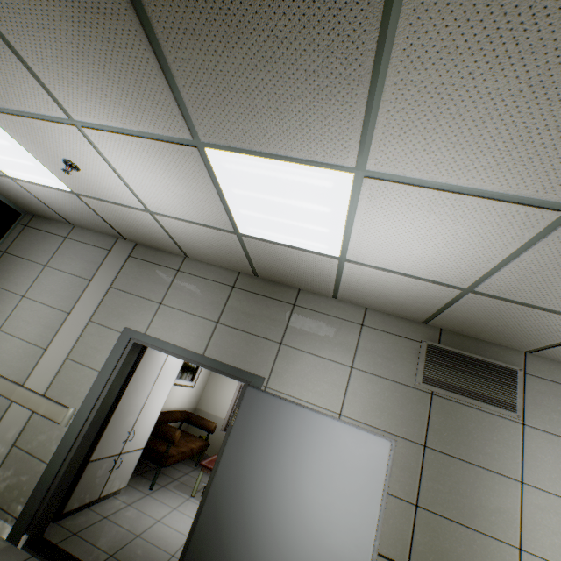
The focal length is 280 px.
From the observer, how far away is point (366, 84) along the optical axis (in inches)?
44.1

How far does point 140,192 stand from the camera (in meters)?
2.57

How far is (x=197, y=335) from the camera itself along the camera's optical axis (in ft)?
11.0

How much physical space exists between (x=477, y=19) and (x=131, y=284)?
156 inches

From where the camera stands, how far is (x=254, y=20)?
1.05m

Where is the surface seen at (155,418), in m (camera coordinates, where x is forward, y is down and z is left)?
(4.52, 2.22, 2.01)

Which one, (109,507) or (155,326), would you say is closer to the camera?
(155,326)

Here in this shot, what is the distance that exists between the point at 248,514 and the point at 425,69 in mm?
3202

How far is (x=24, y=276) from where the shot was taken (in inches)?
156

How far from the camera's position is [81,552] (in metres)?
2.87

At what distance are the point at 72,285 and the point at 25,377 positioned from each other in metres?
1.21

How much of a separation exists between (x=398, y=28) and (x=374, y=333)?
8.89ft

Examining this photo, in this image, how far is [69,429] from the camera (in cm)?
304

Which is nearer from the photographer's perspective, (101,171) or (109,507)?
(101,171)

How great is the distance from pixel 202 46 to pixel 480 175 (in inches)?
54.0

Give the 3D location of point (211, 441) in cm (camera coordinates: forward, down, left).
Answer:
(736, 422, 180)

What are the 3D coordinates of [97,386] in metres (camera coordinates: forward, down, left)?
(3.20, 1.21, 2.09)

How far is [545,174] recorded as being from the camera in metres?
1.20

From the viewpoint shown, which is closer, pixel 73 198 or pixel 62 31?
pixel 62 31

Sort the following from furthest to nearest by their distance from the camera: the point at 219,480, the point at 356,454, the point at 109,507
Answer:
the point at 109,507 > the point at 219,480 > the point at 356,454

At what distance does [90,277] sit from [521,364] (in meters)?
5.22

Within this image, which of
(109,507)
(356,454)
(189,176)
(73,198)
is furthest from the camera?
(109,507)

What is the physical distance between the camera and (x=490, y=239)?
1.65 meters
